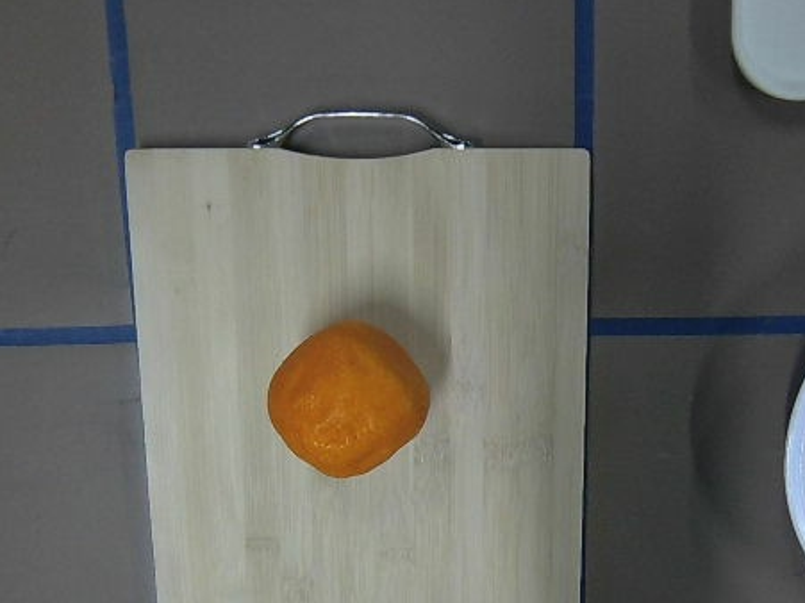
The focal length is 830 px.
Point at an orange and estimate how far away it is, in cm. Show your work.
Pixel: (350, 398)
Edges: (289, 448), (403, 350)
Size in pixels = √((403 - 289)² + (448 - 350)²) = 150 px
Physical size ≈ 7.3 cm
Depth = focal length × physical size / size in pixels = 830 × 7.3 / 150 = 40.4 cm
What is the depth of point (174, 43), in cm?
43.1
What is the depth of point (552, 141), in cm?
43.6
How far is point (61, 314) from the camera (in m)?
0.46
